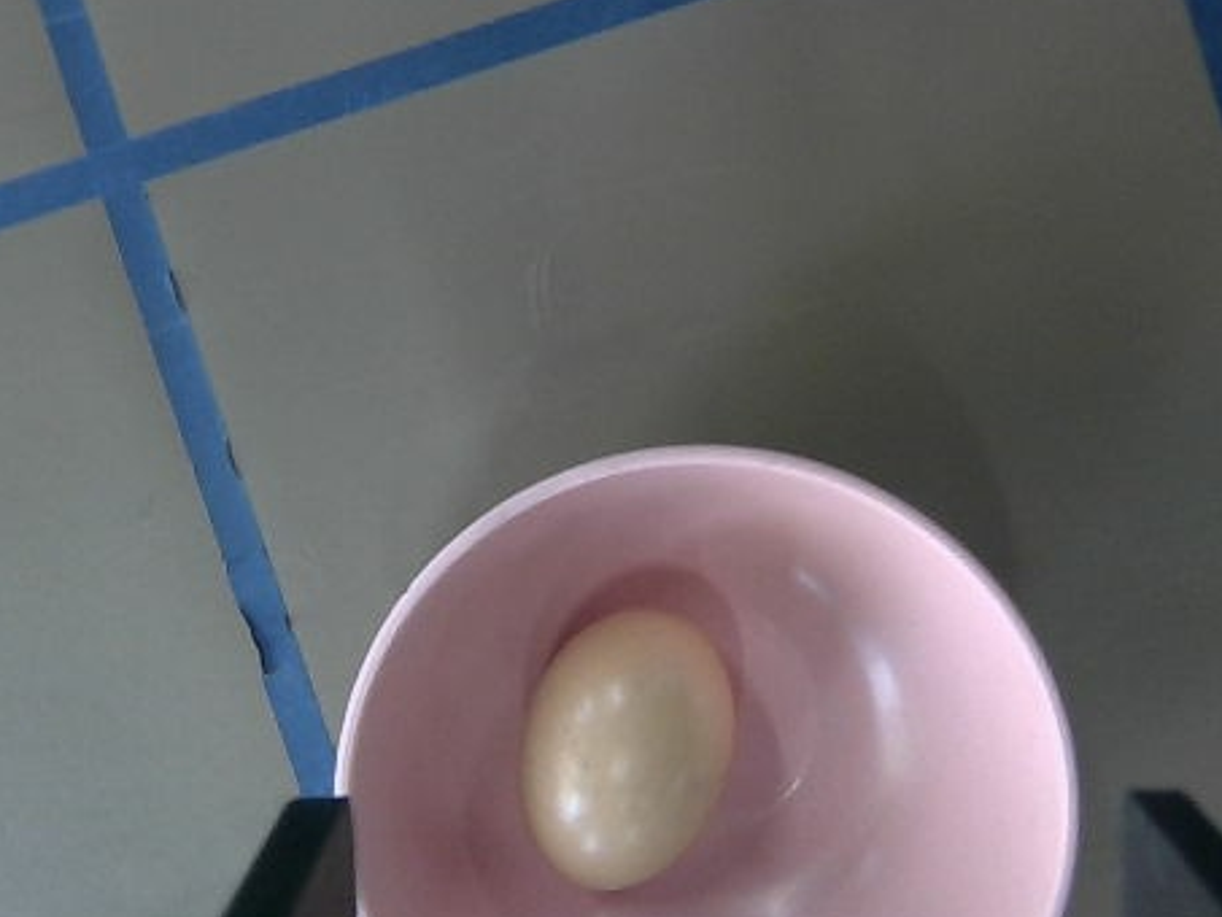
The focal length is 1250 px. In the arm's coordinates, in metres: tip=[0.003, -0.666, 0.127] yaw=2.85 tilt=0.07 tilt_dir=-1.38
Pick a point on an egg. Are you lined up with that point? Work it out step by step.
Egg: at (632, 710)
Where the gripper would land: (705, 622)
Gap right in the image ≈ -0.016 m
Gap up in the image ≈ -0.014 m
Image right, in the arm's axes = (cos(yaw), sin(yaw)) = (cos(2.85), sin(2.85)) = (-0.958, 0.287)
Image up, in the arm's axes = (-sin(yaw), cos(yaw)) = (-0.287, -0.958)
Move = gap right * image right + gap up * image up = -0.016 * (-0.958, 0.287) + (-0.014) * (-0.287, -0.958) = (0.019, 0.009) m
Target = tip + move = (0.003, -0.666) + (0.019, 0.009) = (0.022, -0.657) m
Length of the move = sqrt(0.019^2 + 0.009^2) = 0.021 m
Lined up (within 0.02 m)? 0.021 >= 0.02, so no
